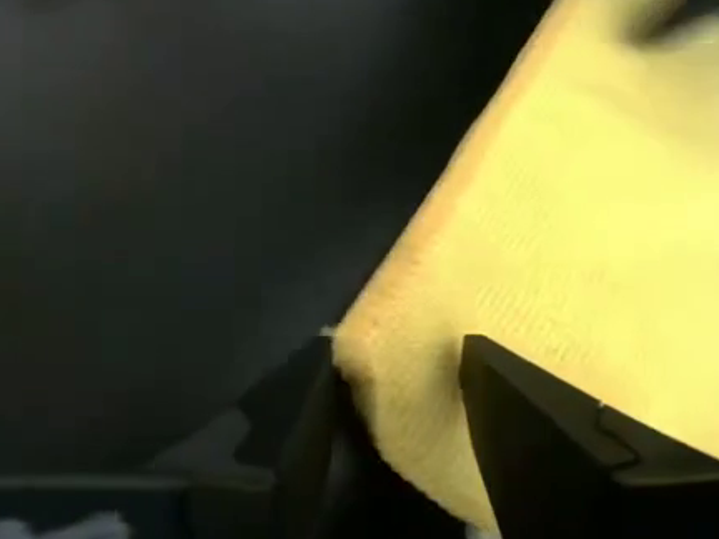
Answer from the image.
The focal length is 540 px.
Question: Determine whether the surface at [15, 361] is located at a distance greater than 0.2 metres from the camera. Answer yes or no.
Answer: no

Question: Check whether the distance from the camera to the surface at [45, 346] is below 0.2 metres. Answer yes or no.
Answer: yes

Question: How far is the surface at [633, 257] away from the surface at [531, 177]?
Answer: ~0.035 metres

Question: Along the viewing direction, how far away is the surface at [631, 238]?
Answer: ~0.145 metres

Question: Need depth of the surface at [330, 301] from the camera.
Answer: ~0.114 metres

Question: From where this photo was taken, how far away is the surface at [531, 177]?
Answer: ~0.137 metres

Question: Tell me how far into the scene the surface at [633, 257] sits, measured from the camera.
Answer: ~0.143 metres

